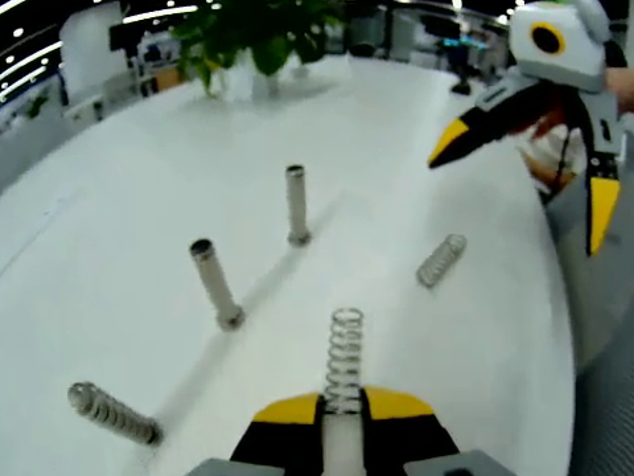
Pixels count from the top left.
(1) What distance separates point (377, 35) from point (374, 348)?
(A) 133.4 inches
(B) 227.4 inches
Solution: (B) 227.4 inches
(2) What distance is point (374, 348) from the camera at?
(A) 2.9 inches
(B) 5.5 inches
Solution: (B) 5.5 inches
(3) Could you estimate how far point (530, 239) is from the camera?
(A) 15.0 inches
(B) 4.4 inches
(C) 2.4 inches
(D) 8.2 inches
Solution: (D) 8.2 inches
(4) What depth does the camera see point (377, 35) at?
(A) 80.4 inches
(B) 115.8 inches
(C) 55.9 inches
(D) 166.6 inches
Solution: (D) 166.6 inches
